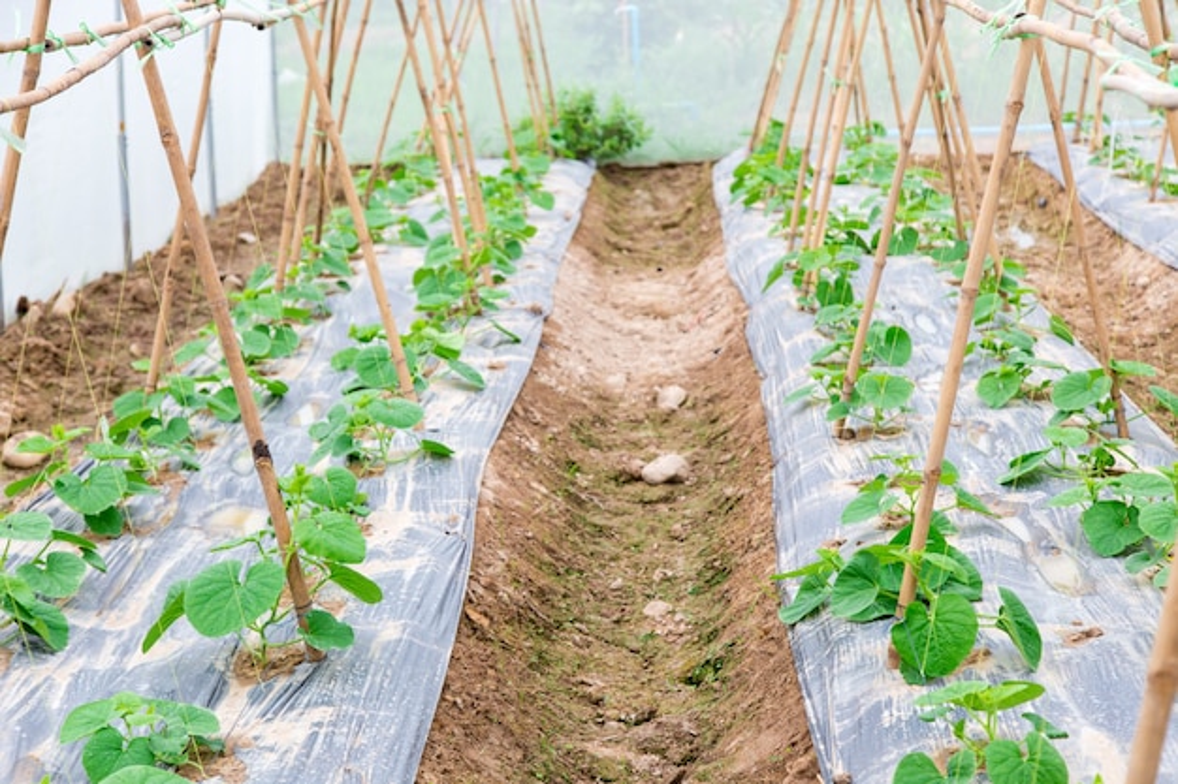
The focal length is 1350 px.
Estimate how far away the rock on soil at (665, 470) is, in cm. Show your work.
Endpoints: (640, 472), (689, 465)
True size ~ 20.7 cm
Size in pixels = sqrt((689 - 640)**2 + (472 - 465)**2) = 49 px
Depth = focal length * true size / size in pixels = 1350 * 20.7 / 49 = 570.3 cm
